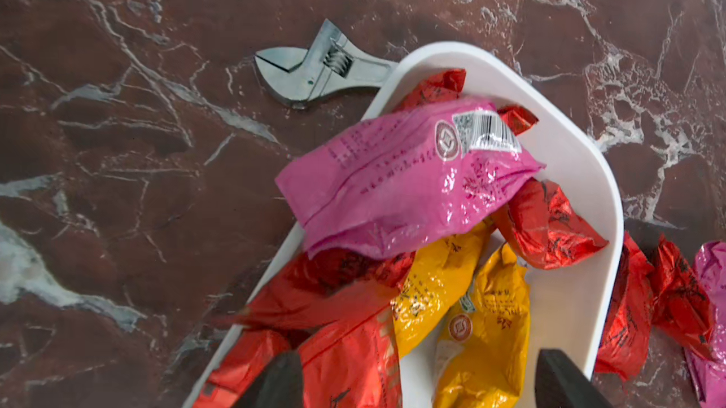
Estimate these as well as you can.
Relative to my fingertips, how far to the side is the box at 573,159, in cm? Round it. right by 10 cm
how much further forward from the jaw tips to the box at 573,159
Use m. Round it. 0.15 m
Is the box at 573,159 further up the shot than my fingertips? yes
